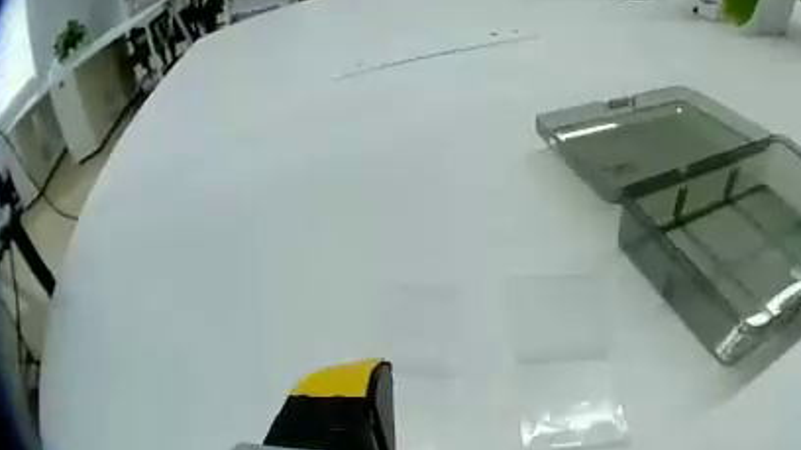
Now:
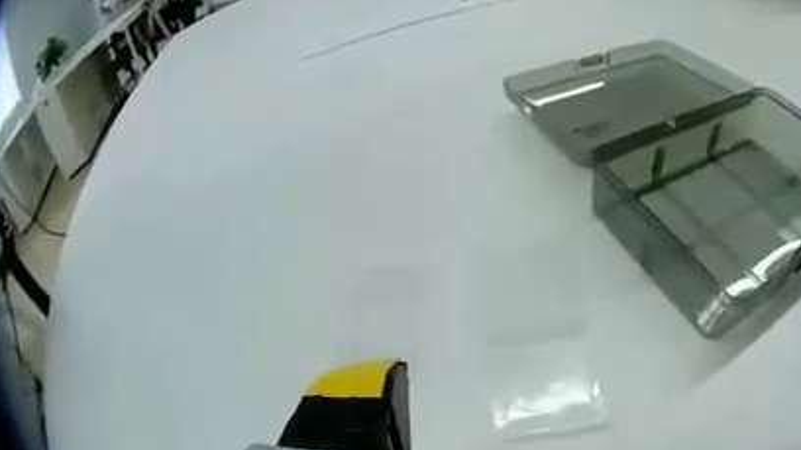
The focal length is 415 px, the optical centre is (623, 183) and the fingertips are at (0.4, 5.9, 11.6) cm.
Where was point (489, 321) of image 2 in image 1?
[513, 341]
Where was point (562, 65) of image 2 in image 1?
[591, 106]
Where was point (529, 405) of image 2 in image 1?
[554, 421]
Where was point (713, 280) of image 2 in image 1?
[732, 311]
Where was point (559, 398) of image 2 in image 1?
[584, 416]
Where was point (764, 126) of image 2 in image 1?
[778, 172]
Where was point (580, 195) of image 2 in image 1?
[606, 229]
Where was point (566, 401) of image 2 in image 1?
[591, 419]
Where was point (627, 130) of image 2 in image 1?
[654, 171]
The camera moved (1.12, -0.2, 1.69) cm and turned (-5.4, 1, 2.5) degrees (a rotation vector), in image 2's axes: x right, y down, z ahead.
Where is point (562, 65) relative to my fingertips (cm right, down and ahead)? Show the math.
Same point in image 1: (591, 106)
Lens distortion: small
With the camera's turn undone = (591, 106) rotated by (5.4, -1, -2.5) degrees = (579, 66)
Parallax in x = 579 - 562 = 17 px
Pixels from centre = 579 - 623 = -44 px
Depth = (focal length × move right - pixels from centre × move ahead) / parallax = (415 × 1.12 - (-44) × 1.69) / 17 = (464.8 - (-74.36)) / 17 = 539.16 / 17 = 31.7 cm
Right of the camera ≈ -4.8 cm
Down from the camera ≈ -9.3 cm
From the fingertips = (right, down, depth) - fingertips = (-4.8, -9.3, 31.7) - (0.4, 5.9, 11.6) = (-5.2, -15.2, 20.1) cm
Between the fingers? no
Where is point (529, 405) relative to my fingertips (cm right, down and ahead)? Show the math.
Same point in image 1: (554, 421)
Lens distortion: too large to triangulate
Depth by eye ≈ 16.4 cm
Right of the camera ≈ -4.2 cm
Down from the camera ≈ 10.0 cm
From the fingertips = (right, down, depth) - fingertips = (-4.2, 10.0, 16.4) - (0.4, 5.9, 11.6) = (-4.6, 4.1, 4.8) cm
Between the fingers? no
